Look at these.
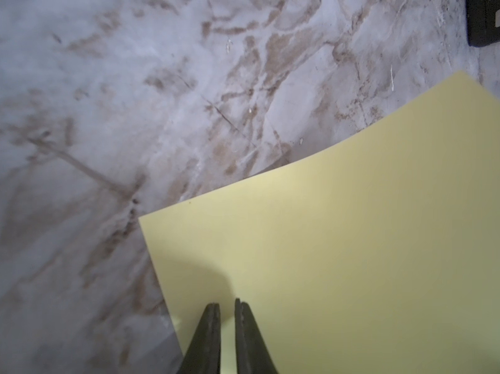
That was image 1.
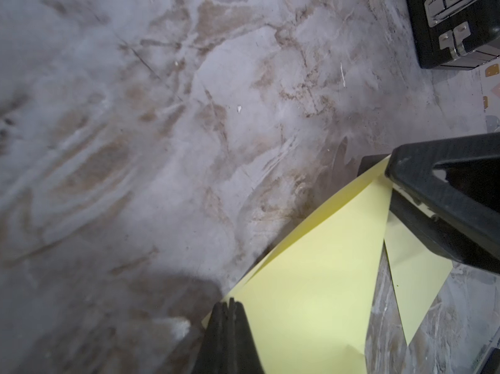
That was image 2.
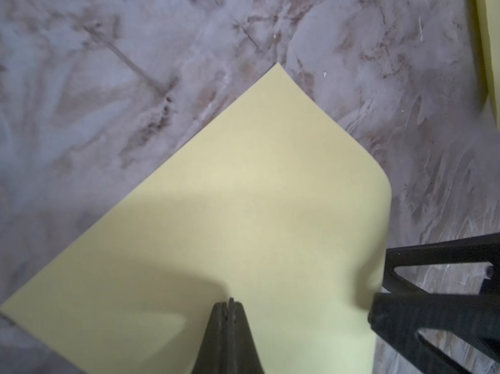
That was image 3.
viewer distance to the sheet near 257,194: 104 mm
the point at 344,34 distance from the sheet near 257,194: 109 mm
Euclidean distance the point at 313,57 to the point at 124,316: 149 mm
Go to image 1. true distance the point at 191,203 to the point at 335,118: 105 mm
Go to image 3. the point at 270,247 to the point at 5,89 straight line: 115 mm
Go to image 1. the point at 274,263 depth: 108 mm
